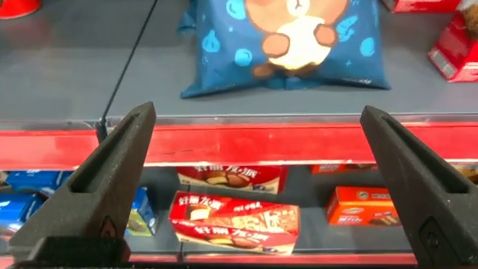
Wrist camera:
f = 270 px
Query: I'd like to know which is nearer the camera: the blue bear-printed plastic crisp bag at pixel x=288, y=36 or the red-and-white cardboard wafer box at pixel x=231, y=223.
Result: the blue bear-printed plastic crisp bag
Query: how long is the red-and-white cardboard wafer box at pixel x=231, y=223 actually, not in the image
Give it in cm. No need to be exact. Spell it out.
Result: twenty-four centimetres
